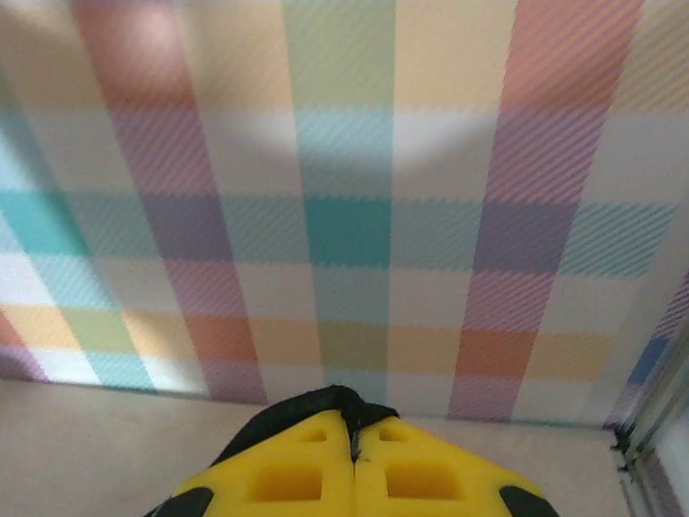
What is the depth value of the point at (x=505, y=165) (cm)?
The camera is 41.1cm from the point at (x=505, y=165).

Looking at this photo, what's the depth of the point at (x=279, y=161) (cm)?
43.4cm or so.

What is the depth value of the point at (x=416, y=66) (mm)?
Its depth is about 368mm.

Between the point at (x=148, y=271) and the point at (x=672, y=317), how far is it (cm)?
Somewhere around 59.7cm.

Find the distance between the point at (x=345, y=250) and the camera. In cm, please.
The point at (x=345, y=250) sits about 48.9cm away.

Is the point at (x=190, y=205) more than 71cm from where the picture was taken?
No

